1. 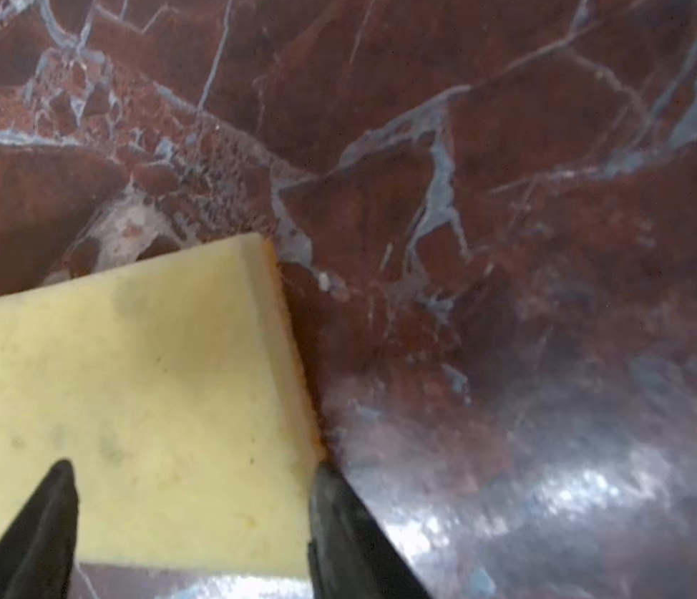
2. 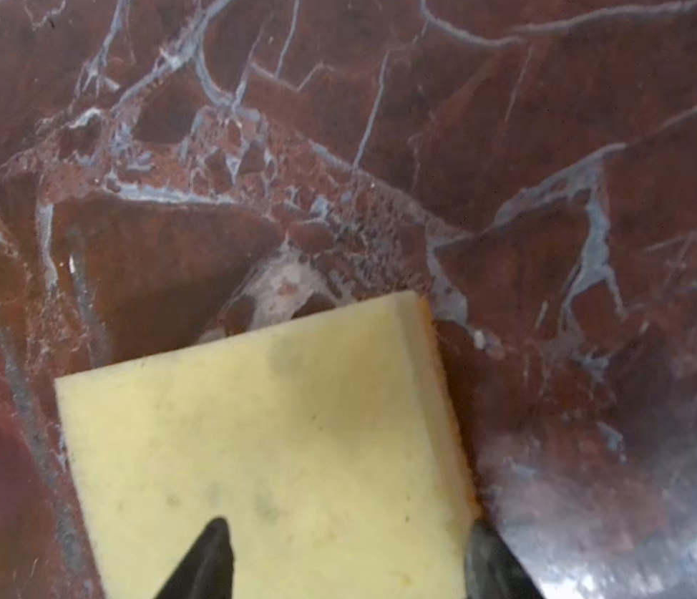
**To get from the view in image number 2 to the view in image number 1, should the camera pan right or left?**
right

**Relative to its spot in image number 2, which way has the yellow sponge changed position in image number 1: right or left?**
left

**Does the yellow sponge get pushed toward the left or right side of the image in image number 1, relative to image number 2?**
left

